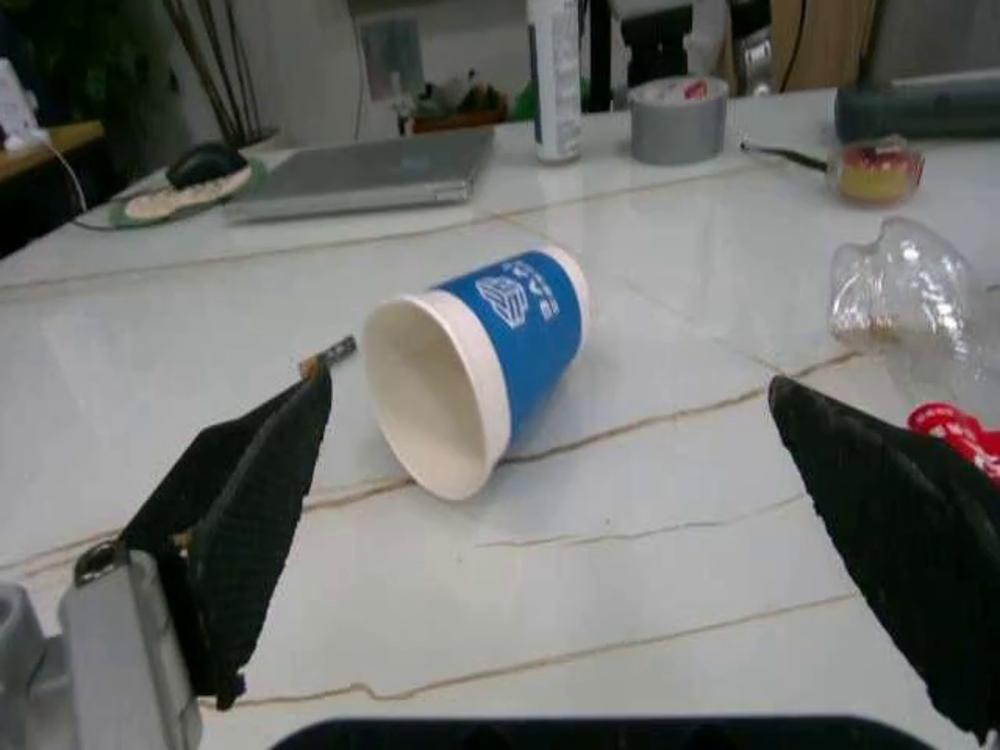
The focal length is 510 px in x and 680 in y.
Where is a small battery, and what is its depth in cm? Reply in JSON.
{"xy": [560, 82], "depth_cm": 54.5}
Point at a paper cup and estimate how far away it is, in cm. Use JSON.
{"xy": [466, 355], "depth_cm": 22.0}
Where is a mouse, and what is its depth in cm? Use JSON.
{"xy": [213, 160], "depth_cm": 74.7}
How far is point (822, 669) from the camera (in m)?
0.182
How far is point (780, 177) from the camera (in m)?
0.477
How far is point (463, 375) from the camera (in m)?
0.272
